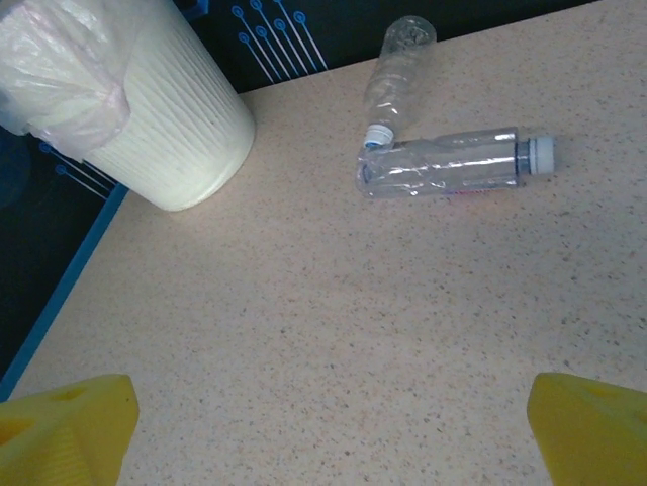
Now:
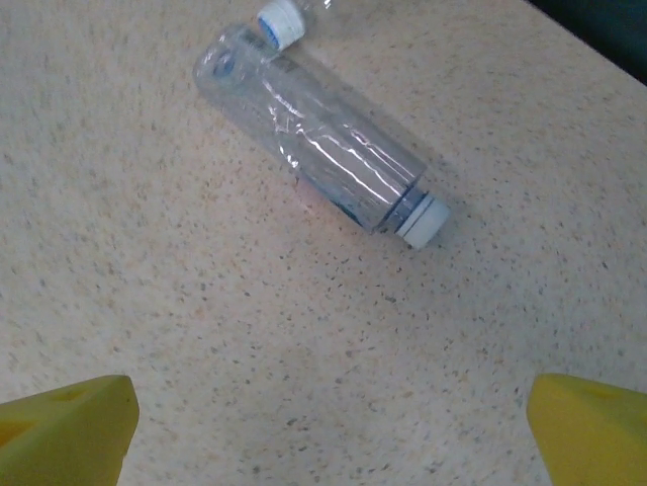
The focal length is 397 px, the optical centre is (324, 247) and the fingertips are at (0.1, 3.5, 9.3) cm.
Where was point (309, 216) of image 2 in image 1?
[472, 210]
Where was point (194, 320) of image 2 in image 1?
[451, 306]
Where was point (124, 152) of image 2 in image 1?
[345, 255]
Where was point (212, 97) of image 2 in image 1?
[371, 194]
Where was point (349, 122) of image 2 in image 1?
[455, 139]
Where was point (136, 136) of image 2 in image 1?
[345, 244]
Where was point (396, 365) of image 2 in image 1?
[605, 243]
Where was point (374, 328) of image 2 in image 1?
[569, 235]
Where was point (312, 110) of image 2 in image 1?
[431, 152]
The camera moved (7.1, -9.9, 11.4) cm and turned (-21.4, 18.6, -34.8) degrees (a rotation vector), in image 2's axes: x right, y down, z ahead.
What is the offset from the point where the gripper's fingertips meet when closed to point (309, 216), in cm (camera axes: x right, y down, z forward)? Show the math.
Same point in image 1: (472, 210)
Lens distortion: small
Corrected for the turn = (472, 210) rotated by (21.4, -18.6, 34.8) degrees = (387, 122)
Disparity in y = 122 - 216 = -94 px
Pixels from centre = 122 - 247 = -125 px
Depth = (focal length · move down - pixels from centre · move ahead) / disparity = (397 · (-9.9) - (-125) · 11.4) / (-94) = (-3930.3 - (-1425)) / (-94) = -2505.3 / (-94) = 26.7 cm
Right of the camera = (x - centre x) · depth / focal length = (309 - 324) · 26.7 / 397 = -1.0 cm
Down from the camera = (y - centre y) · depth / focal length = (216 - 247) · 26.7 / 397 = -2.1 cm
From the fingertips = (right, down, depth) - fingertips = (-1.0, -2.1, 26.7) - (0.1, 3.5, 9.3) = (-1.1, -5.6, 17.4) cm
If I closed now, would that point be between the fingertips? no
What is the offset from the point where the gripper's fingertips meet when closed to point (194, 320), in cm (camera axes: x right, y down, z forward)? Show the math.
Same point in image 1: (451, 306)
Lens distortion: small
Corrected for the turn = (451, 306) rotated by (21.4, -18.6, 34.8) degrees = (314, 186)
Disparity in y = 186 - 320 = -134 px
Pixels from centre = 186 - 247 = -61 px
Depth = (focal length · move down - pixels from centre · move ahead) / disparity = (397 · (-9.9) - (-61) · 11.4) / (-134) = (-3930.3 - (-695.4)) / (-134) = -3234.9 / (-134) = 24.1 cm
Right of the camera = (x - centre x) · depth / focal length = (194 - 324) · 24.1 / 397 = -7.9 cm
Down from the camera = (y - centre y) · depth / focal length = (320 - 247) · 24.1 / 397 = 4.4 cm
From the fingertips = (right, down, depth) - fingertips = (-7.9, 4.4, 24.1) - (0.1, 3.5, 9.3) = (-8.0, 0.9, 14.8) cm
If I closed now, would that point be between the fingertips? no
